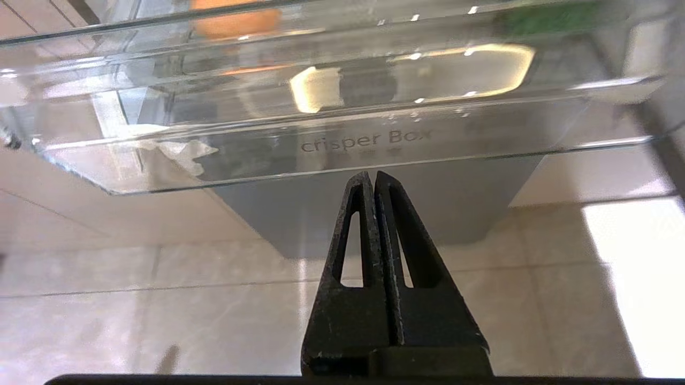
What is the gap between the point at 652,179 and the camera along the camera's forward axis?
0.943 m

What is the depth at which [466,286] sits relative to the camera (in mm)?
1025

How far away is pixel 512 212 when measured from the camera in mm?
1100

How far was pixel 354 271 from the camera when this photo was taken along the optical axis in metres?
1.055

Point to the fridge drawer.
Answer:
(342, 155)
